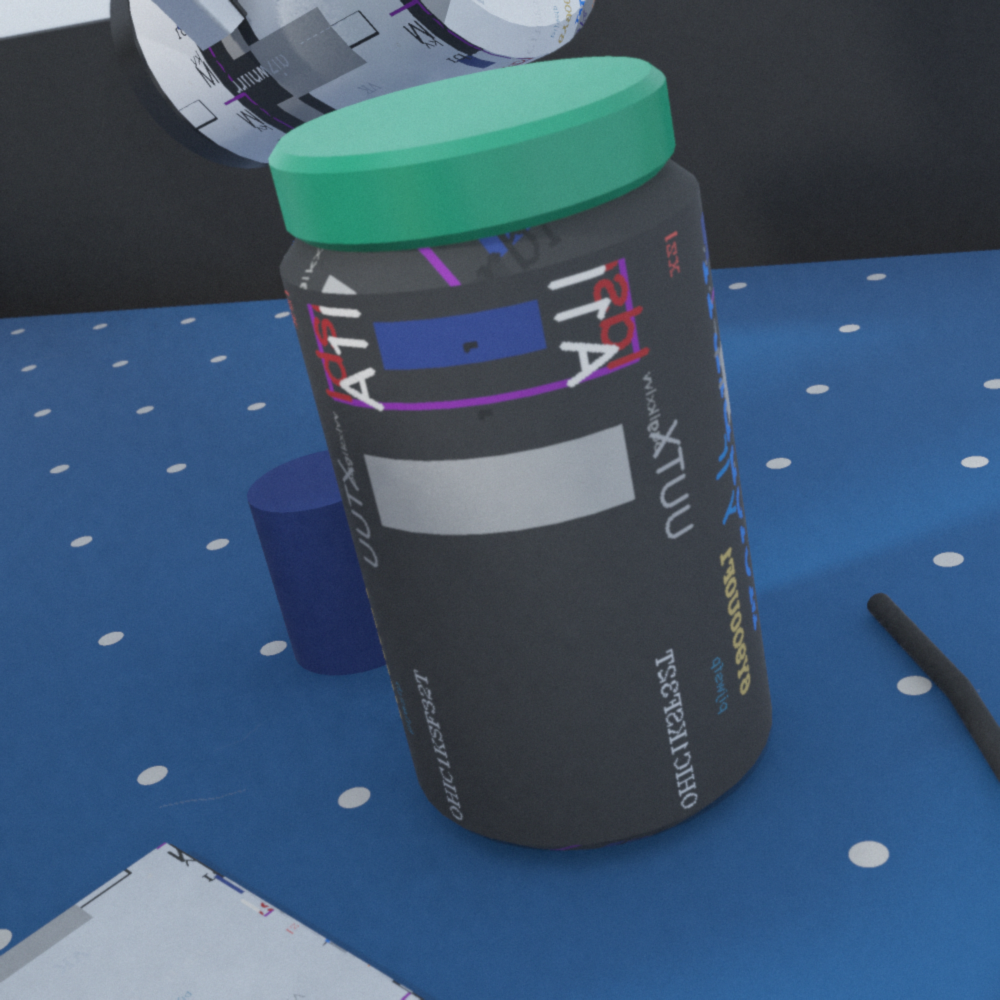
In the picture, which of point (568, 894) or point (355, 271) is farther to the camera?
point (568, 894)

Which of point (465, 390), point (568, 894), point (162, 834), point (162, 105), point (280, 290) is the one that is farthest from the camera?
point (280, 290)

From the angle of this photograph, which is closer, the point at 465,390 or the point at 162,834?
the point at 465,390

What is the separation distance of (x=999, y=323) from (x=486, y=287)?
0.963 ft

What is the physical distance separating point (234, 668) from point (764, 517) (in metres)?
0.140

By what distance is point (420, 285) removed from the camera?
0.212m

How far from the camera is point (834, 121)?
0.548 meters

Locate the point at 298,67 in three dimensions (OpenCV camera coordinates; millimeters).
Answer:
(-54, -116, 379)

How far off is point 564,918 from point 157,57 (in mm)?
278

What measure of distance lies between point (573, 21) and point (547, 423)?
0.192 m

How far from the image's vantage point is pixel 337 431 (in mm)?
238

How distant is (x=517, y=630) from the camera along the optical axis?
235 mm

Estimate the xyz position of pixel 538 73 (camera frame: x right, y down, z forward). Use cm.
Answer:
(0.7, -7.4, 24.6)

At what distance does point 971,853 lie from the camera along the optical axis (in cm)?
24.0

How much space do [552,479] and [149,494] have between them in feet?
0.893

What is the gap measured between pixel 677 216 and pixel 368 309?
0.051m

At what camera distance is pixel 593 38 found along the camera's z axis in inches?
22.44

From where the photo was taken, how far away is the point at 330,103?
39.1 centimetres

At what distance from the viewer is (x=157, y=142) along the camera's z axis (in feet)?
2.217

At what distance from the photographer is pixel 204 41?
0.372 metres

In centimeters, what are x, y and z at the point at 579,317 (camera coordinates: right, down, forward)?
(1.2, -2.8, 21.4)

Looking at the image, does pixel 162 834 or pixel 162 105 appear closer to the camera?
pixel 162 834

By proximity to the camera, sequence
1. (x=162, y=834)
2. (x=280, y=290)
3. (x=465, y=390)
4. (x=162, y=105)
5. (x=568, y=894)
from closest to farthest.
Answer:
(x=465, y=390) < (x=568, y=894) < (x=162, y=834) < (x=162, y=105) < (x=280, y=290)
